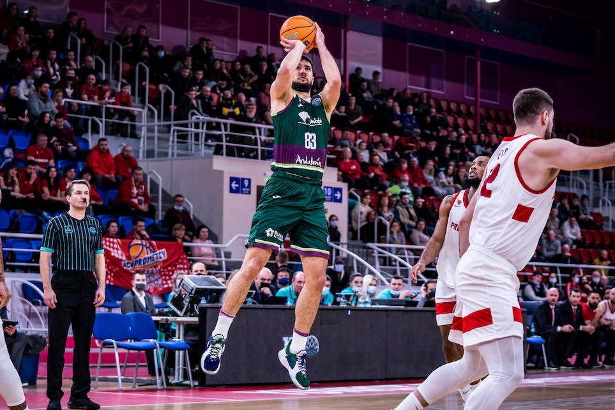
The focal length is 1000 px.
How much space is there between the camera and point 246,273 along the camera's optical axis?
7.08 meters

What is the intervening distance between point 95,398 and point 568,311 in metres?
10.9

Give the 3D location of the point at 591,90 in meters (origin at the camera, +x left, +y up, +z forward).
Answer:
(-10.71, 4.33, 38.46)

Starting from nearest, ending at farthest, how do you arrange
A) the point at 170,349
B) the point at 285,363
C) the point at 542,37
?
the point at 285,363
the point at 170,349
the point at 542,37

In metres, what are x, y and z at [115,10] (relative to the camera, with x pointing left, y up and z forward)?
(5.15, 5.22, 26.67)

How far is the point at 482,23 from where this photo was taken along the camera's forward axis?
31530 mm

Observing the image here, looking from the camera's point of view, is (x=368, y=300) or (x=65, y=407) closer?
(x=65, y=407)

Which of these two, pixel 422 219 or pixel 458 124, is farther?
pixel 458 124

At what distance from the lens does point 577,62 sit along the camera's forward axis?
3494cm

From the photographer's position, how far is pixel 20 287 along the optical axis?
16085mm

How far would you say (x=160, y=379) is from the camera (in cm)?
1389

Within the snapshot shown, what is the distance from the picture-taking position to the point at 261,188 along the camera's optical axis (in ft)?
72.9

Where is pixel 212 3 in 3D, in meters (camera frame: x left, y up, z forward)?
(2.72, 5.77, 28.62)

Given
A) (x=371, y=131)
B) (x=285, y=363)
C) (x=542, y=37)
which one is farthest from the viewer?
(x=542, y=37)

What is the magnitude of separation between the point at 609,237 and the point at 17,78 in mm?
17843

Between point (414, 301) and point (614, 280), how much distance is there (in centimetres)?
1125

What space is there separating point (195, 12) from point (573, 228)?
39.5 ft

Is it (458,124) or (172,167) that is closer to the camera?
(172,167)

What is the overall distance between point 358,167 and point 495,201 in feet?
60.1

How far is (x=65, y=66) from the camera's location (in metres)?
21.5

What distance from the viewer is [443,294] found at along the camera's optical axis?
9125mm

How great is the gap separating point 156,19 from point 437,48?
36.0 feet

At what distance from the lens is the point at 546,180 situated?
5.64 metres
